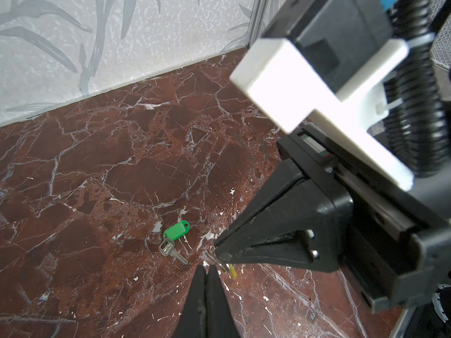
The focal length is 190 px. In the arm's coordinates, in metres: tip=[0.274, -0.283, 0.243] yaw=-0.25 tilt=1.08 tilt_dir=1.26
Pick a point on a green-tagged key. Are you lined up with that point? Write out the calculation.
Green-tagged key: pixel (176, 234)
Going straight down, the gripper lands at: (188, 300)
Offset right in the image ≈ -0.025 m
Offset up in the image ≈ 0.091 m
Image right, in the arm's axes = (cos(yaw), sin(yaw)) = (cos(-0.25), sin(-0.25)) = (0.969, -0.247)
Image up, in the arm's axes = (-sin(yaw), cos(yaw)) = (0.247, 0.969)
Move = offset right × image right + offset up × image up = -0.025 × (0.969, -0.247) + 0.091 × (0.247, 0.969) = (-0.002, 0.094) m
Target = tip + move = (0.274, -0.283) + (-0.002, 0.094) = (0.272, -0.189) m
Distance to move = √((-0.002)² + 0.094²) = 0.094 m
Lined up (within 0.02 m)? 0.094 ≥ 0.02, so no
